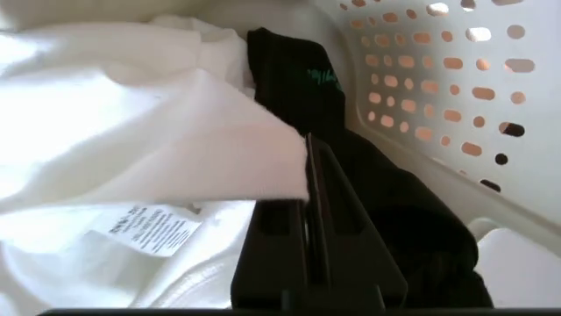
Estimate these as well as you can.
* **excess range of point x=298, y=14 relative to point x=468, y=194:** 0.084 m.
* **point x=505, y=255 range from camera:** 0.301 m.
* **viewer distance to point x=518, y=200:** 0.293 m.
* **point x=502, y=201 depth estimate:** 0.311 m.
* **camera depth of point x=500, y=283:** 0.296 m.
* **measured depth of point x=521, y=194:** 0.286 m.
